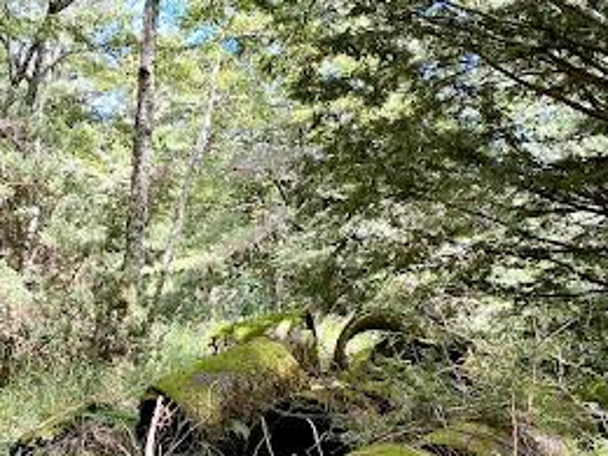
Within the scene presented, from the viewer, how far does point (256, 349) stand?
7022mm

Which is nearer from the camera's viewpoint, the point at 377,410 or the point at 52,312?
the point at 377,410

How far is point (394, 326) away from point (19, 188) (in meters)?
6.57

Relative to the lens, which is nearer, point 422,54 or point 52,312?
point 422,54

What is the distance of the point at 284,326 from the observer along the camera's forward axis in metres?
7.96

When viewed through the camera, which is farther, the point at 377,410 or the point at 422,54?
the point at 422,54

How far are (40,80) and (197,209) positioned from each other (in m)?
4.95

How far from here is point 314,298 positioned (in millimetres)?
8438

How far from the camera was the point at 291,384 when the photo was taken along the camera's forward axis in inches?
270

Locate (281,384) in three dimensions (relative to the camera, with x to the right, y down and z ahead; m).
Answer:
(-0.19, 1.28, 6.73)

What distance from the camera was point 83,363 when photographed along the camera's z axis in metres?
11.0

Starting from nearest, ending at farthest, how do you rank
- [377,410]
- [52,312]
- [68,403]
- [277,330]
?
1. [377,410]
2. [277,330]
3. [68,403]
4. [52,312]

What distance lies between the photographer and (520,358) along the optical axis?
6.32 metres

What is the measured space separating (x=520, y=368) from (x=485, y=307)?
128 inches

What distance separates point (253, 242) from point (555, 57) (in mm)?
10398

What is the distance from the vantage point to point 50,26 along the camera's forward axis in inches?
586

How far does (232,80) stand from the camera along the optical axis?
20.2m

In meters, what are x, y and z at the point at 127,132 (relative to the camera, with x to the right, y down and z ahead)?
(-3.95, -2.09, 18.68)

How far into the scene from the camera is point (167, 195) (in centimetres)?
1949

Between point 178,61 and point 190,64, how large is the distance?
1.17ft

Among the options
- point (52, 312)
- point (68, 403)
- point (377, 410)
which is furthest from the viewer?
point (52, 312)

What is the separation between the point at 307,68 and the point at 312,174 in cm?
101

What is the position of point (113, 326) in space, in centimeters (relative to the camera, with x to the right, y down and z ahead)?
(-265, 137, 1136)
